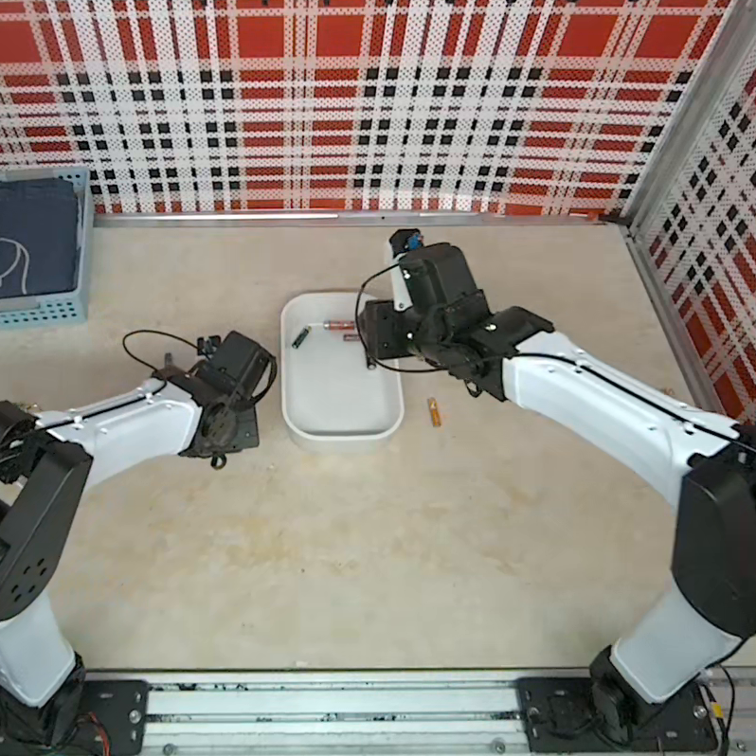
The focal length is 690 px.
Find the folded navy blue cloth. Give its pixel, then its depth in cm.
(15, 238), 109.8 cm
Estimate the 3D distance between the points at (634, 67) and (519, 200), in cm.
29.5
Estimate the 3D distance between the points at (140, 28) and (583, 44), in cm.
64.9
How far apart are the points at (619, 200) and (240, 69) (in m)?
0.719
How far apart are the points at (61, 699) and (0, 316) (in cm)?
57.7
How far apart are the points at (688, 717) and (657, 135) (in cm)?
83.8
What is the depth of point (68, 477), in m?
0.478
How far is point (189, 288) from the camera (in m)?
1.153
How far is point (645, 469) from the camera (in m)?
0.514
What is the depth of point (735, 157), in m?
1.015
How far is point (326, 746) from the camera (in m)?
0.743
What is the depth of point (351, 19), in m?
0.994
